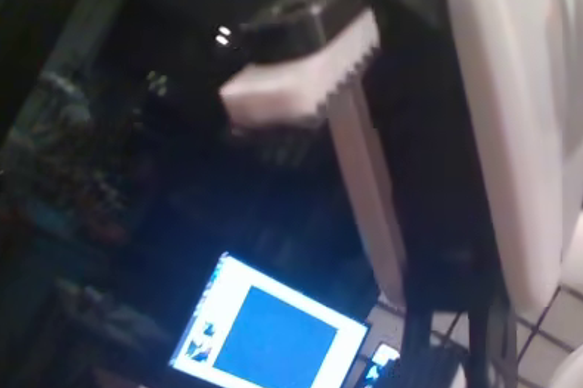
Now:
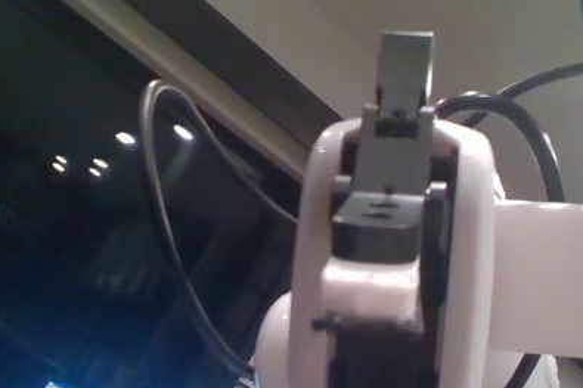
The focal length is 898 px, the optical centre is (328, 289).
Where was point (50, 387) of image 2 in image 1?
[225, 257]
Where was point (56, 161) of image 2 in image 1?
[220, 33]
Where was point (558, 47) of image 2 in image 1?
out of view
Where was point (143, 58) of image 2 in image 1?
out of view
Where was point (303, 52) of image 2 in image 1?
out of view
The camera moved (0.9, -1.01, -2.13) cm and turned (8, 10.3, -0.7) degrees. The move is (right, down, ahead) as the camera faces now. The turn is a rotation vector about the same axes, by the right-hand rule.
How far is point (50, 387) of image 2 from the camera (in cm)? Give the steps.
Match in image 1: (225, 257)
Lens distortion: small
With the camera's turn undone = (225, 257) rotated by (-8, -10.3, 0.7) degrees = (55, 382)
Shift in x = 55 - 50 = 5 px, too small to triangulate
Depth ≈ 183.0 cm
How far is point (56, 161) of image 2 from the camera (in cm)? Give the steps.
Match in image 1: (220, 33)
Lens distortion: small
With the camera's turn undone = (220, 33) rotated by (-8, -10.3, 0.7) degrees = (59, 155)
Shift in y = 155 - 161 = -6 px, too small to triangulate
Depth ≈ 261.7 cm
